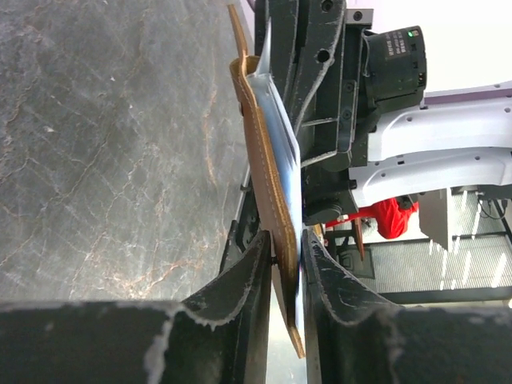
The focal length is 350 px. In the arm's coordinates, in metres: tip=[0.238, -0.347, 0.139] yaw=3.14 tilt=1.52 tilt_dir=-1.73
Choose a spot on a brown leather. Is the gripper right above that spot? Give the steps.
Brown leather: at (286, 251)
Going straight down, the gripper lands at: (48, 267)
Offset right in the image: about -0.024 m, ignoring height (the point only appears right of the landing spot because of the viewpoint)
Offset up in the image: about -0.016 m, ignoring height (the point only appears above the landing spot because of the viewpoint)
Image right, in the arm's axes = (cos(yaw), sin(yaw)) = (cos(3.14), sin(3.14)) = (-1.000, 0.002)
Image up, in the arm's axes = (-sin(yaw), cos(yaw)) = (-0.002, -1.000)
Move = offset right * image right + offset up * image up = -0.024 * (-1.000, 0.002) + (-0.016) * (-0.002, -1.000) = (0.024, 0.016) m
New position = tip + move = (0.238, -0.347) + (0.024, 0.016) = (0.262, -0.331) m
Distance to move = sqrt(0.024^2 + 0.016^2) = 0.029 m
Lined up (within 0.02 m)? 0.029 >= 0.02, so no
